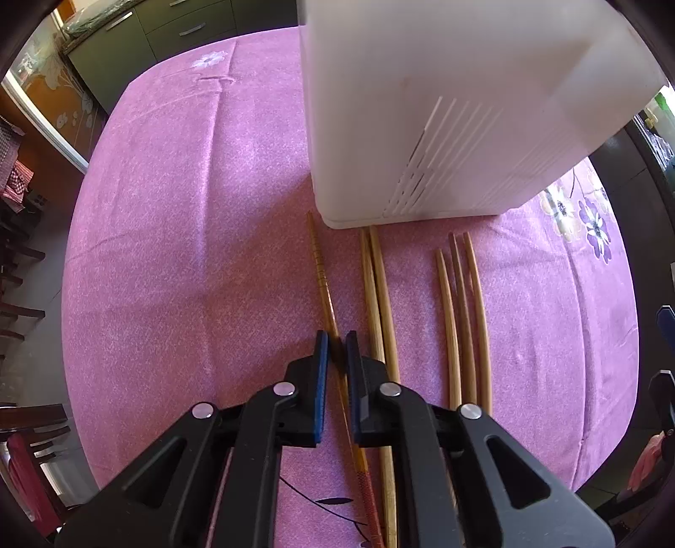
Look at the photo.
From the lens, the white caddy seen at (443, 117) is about 58 mm away.
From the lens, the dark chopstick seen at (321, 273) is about 136 mm away.
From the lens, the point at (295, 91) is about 171 mm away.
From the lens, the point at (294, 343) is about 128 mm away.
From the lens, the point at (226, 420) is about 69 mm away.
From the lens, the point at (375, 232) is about 141 mm away.
